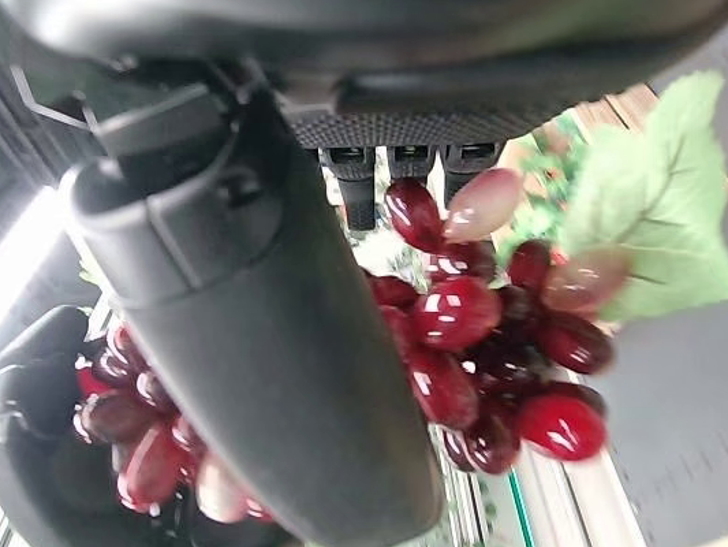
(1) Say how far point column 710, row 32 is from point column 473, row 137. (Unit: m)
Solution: about 0.039 meters
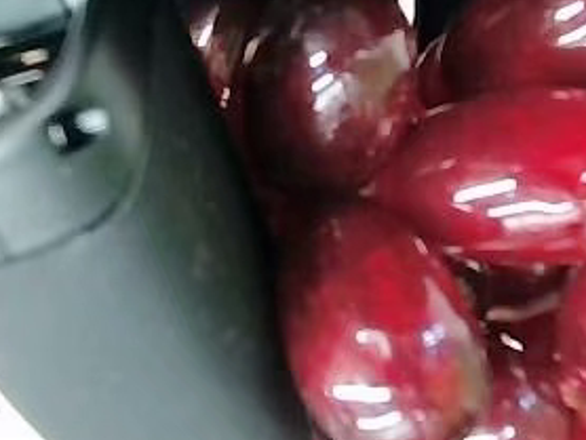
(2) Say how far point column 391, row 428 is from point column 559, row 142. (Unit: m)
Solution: about 0.034 meters
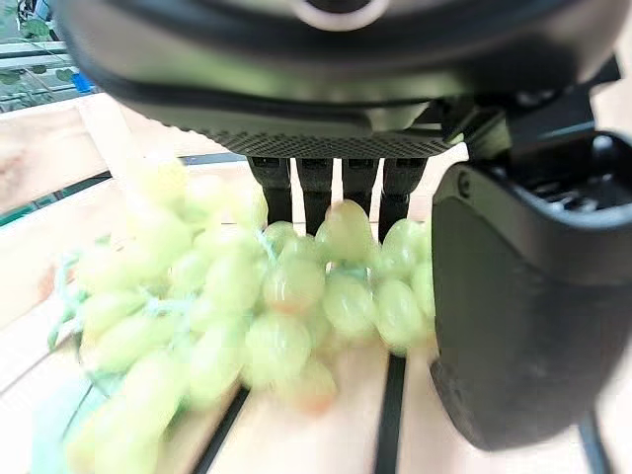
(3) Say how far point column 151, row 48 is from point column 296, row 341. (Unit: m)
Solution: about 0.084 meters
